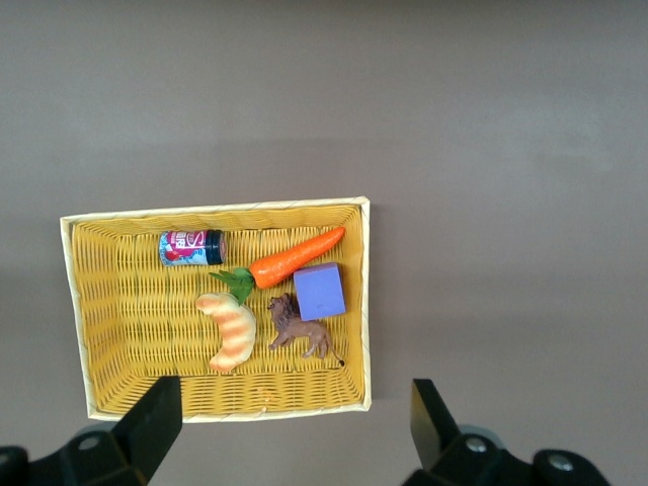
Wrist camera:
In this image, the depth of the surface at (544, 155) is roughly 556 millimetres.
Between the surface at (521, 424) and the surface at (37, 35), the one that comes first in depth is the surface at (37, 35).
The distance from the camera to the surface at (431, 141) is 549 millimetres.
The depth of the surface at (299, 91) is 535 millimetres.
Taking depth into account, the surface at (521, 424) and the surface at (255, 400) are 418 millimetres apart.
